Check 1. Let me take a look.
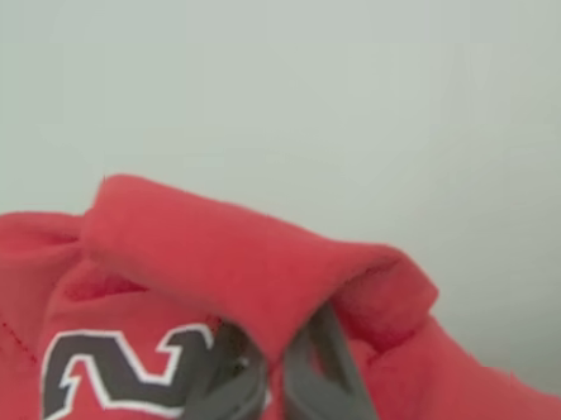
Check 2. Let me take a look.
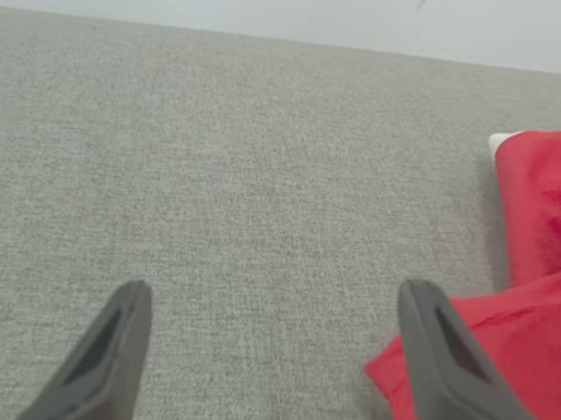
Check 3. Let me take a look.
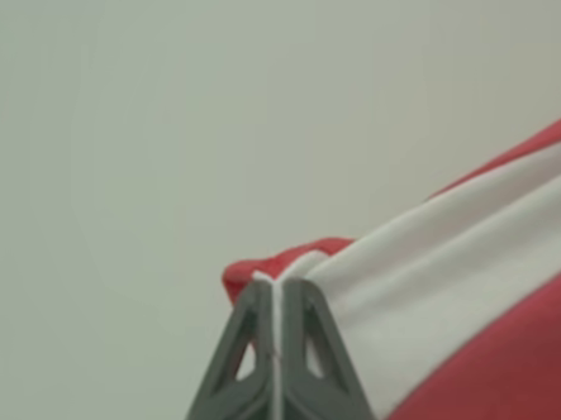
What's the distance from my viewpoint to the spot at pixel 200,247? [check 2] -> 21.9 cm
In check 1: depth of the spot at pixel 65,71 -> 46.3 cm
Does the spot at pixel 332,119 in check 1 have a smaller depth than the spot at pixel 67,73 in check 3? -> no
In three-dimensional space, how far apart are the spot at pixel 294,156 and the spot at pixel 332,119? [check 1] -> 4.0 cm
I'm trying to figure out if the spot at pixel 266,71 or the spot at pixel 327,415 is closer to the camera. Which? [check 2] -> the spot at pixel 327,415
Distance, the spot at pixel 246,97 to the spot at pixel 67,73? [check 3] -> 11.6 cm
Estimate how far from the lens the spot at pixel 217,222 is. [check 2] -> 23.1 cm
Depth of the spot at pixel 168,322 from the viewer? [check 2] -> 18.9 cm
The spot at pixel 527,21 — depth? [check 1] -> 45.0 cm
